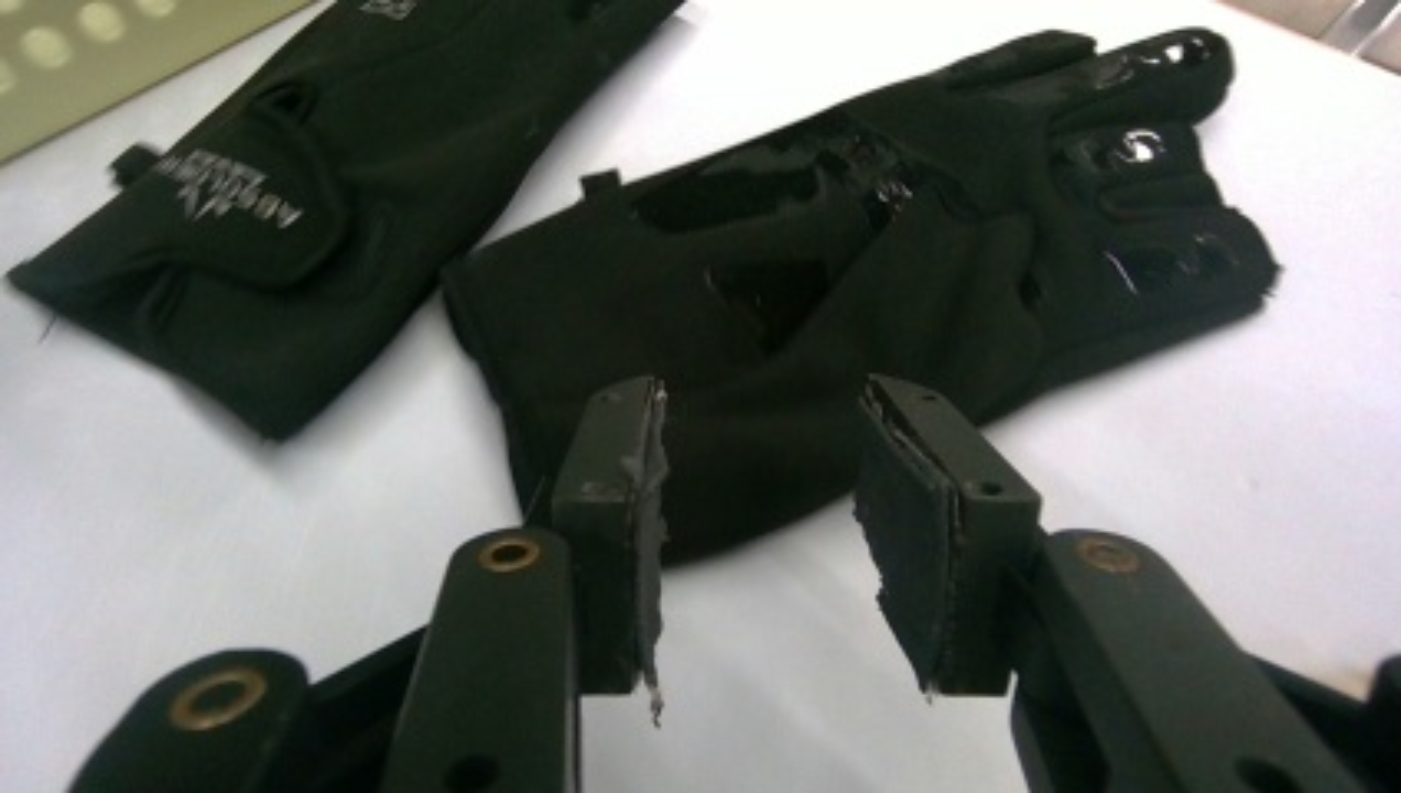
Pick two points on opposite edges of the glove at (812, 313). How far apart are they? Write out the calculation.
Real size ≈ 17.8 cm
Opposite edges: (503, 413), (1211, 184)
Size in the image = √((1211 - 503)² + (413 - 184)²) = 744 px
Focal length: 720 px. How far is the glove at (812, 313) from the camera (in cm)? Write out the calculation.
Distance from the camera = focal length · real size / size in the image = 720 · 17.8 / 744 = 17.2 cm
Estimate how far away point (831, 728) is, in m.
0.132
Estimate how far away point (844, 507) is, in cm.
14.7
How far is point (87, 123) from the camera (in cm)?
20.7
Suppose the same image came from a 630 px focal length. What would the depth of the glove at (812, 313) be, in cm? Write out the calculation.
Distance from the camera = focal length · real size / size in the image = 630 · 17.8 / 744 = 15.1 cm
